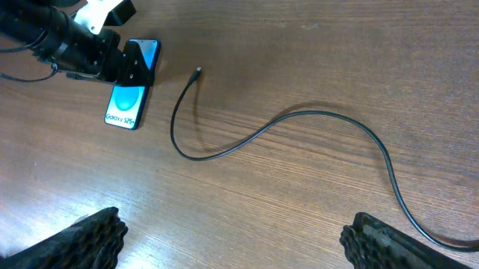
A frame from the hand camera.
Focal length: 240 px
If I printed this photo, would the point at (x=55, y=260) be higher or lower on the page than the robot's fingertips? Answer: In the photo, the point at (x=55, y=260) appears lower than the robot's fingertips.
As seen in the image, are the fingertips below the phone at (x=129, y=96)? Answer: Yes.
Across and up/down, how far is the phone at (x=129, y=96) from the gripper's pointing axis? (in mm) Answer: Aligning the claw with the phone at (x=129, y=96) in the gripper's frame takes 185 millimeters left and 42 millimeters down.
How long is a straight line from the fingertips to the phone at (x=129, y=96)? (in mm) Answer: The fingertips are 376 millimeters from the phone at (x=129, y=96).
